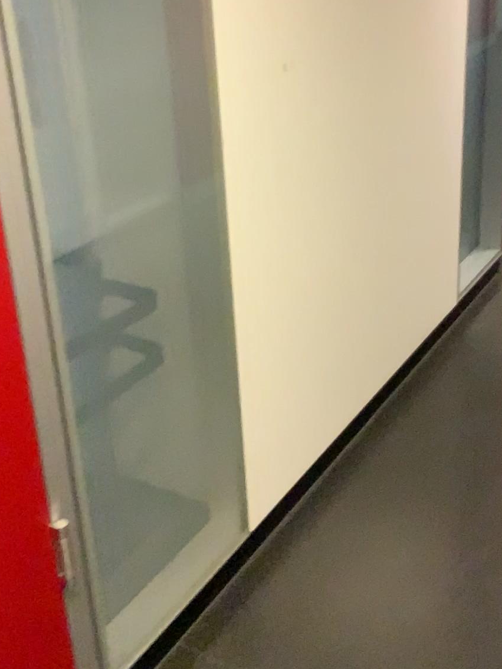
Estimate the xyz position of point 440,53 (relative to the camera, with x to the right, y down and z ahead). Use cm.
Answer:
(51, -76, 249)

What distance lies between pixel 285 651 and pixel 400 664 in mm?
224

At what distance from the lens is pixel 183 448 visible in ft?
6.03

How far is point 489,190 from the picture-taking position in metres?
3.09

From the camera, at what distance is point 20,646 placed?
1.53 meters

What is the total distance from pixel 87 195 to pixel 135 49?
0.82 ft

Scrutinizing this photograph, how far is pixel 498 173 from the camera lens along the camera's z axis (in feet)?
10.3

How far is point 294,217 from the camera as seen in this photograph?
200cm

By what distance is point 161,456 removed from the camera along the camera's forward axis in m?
1.79

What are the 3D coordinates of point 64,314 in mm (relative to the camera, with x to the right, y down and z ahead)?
(-279, -31, 1443)

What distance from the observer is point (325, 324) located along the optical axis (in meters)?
2.23

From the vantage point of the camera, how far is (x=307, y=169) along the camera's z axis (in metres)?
2.00

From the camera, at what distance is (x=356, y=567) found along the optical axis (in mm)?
2110

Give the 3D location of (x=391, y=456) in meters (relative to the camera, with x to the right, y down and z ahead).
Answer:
(0.36, 0.31, 2.47)

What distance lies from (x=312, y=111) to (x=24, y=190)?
82cm

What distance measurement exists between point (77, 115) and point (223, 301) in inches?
22.3
